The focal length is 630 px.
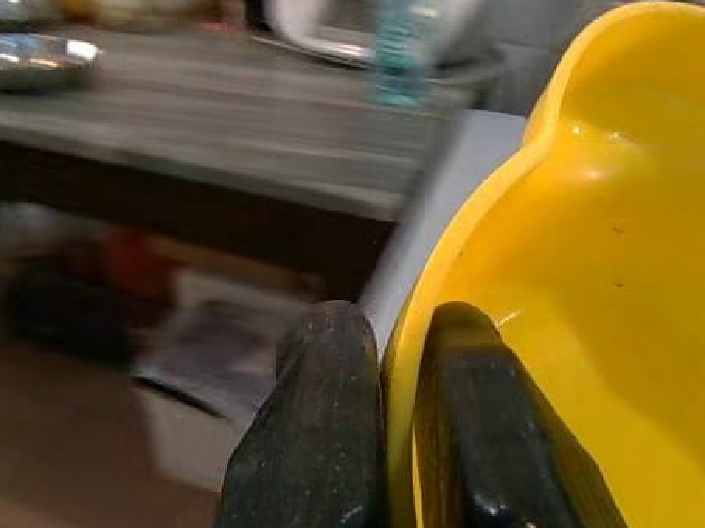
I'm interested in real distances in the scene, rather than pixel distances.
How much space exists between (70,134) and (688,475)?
49.8 cm

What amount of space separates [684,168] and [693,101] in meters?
0.016

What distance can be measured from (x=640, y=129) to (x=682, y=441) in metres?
0.075

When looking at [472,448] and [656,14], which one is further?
[656,14]

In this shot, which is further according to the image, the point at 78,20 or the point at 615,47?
the point at 78,20

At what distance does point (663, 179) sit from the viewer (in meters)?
0.152

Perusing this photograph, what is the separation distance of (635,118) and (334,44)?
721mm

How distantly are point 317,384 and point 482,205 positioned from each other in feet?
0.126

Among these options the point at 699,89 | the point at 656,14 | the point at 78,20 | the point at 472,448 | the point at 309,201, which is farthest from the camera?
the point at 78,20

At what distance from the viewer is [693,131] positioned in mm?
148

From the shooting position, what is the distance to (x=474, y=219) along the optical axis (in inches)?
3.59

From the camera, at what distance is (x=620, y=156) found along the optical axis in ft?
0.488

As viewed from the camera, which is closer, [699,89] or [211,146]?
[699,89]

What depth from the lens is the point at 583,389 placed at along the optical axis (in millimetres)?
146

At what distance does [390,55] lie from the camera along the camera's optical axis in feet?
2.197

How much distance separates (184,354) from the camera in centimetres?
97.0

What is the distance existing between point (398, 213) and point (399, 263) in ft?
0.222

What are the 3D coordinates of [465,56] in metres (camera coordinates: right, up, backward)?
(0.160, 0.297, -0.915)

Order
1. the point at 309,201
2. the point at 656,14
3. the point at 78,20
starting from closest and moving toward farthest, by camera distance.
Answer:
the point at 656,14, the point at 309,201, the point at 78,20

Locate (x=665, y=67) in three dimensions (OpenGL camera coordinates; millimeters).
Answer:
(66, 42, -137)

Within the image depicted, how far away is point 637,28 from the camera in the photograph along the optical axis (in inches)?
4.84

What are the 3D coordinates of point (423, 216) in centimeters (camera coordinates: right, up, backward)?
(4.9, 3.3, -44.5)

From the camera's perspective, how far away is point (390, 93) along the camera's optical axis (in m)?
0.687
